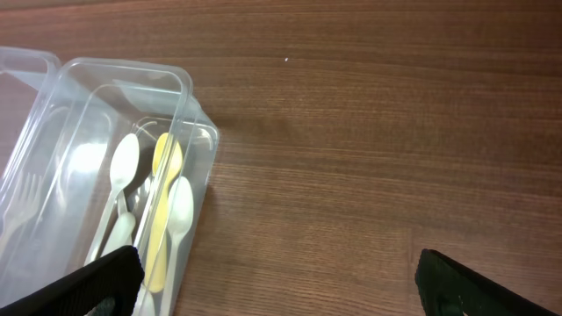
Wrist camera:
- fingertips → the container @ column 106, row 99: 11.2 inches.
- fingertips to the yellow utensil along approach axis: 5.1 inches.
- gripper lateral delta to the spoon @ column 126, row 156: Left 6.5 inches.
- side shift to align with the yellow utensil: Left 4.7 inches.
- the fork L-R distance from jaws: Left 8.9 inches.
